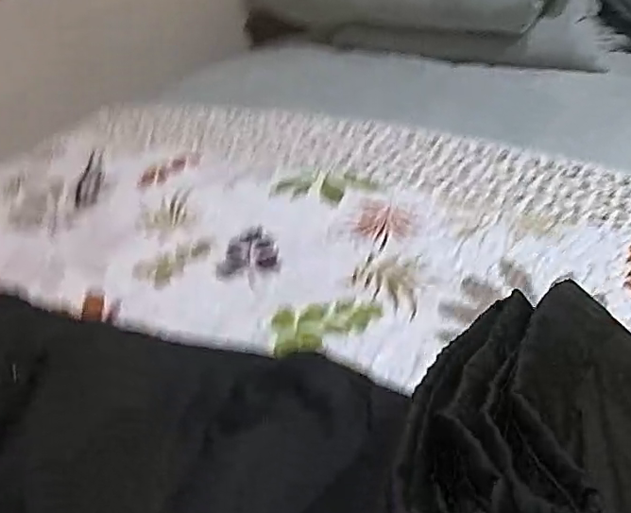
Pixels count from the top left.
**Say the depth of the spot at column 586, row 25. In cm, please. Roughly is fine.**
Approximately 111 cm

**How far away does the spot at column 392, row 69 sit from the point where this was shot? In cm, please. Roughly is fine.**
Approximately 113 cm

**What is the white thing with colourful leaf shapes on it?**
It is a bedspread with a leaf pattern, lying across the bed.

**distance from camera to the spot at pixel column 151, row 490? In cm, please. Roughly is fine.**
Approximately 28 cm

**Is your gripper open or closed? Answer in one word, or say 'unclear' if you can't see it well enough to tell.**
Unclear

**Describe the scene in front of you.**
You are looking at a bed with a pale sheet, greyish pillows at the far end and a white patterned cover across it. Dark fabric fills the near part of the view, with a folded or bunched section on the right. A plain light wall is at the upper left.

